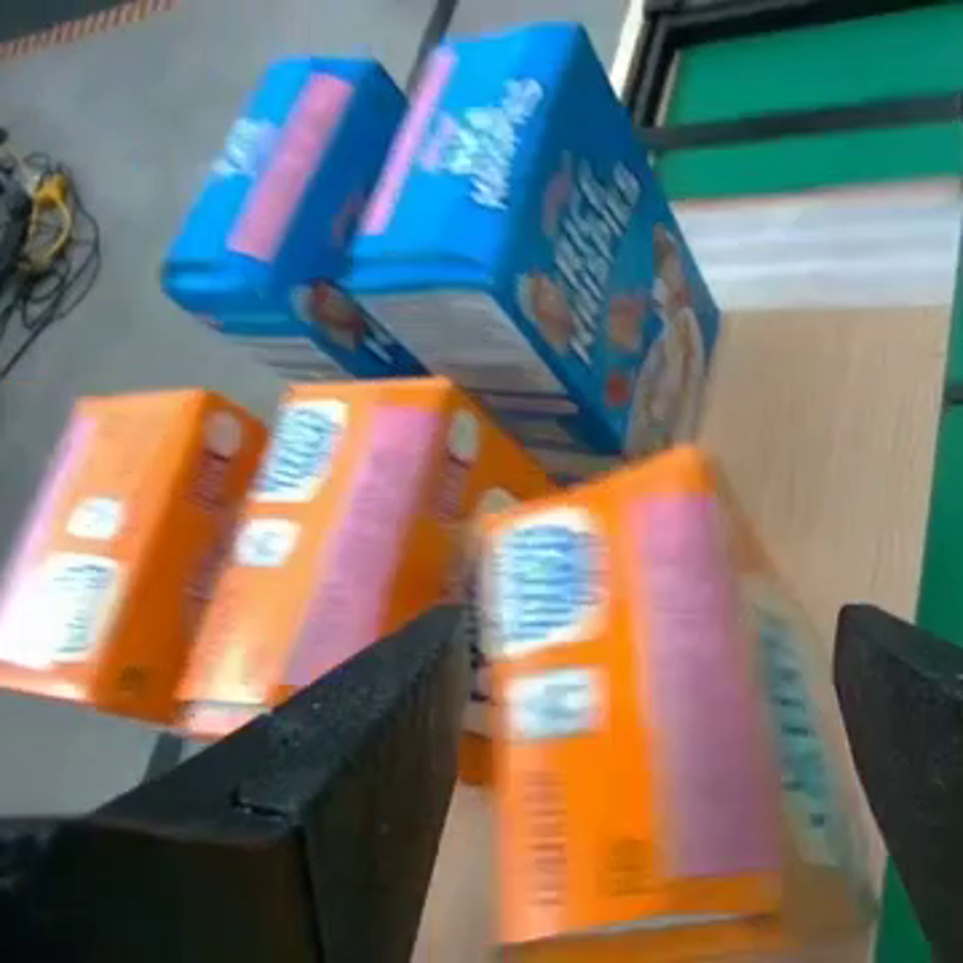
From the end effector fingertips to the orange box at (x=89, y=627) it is 5 inches.
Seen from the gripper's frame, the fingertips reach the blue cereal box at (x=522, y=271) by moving 1 inch left, 1 inch up and 4 inches forward.
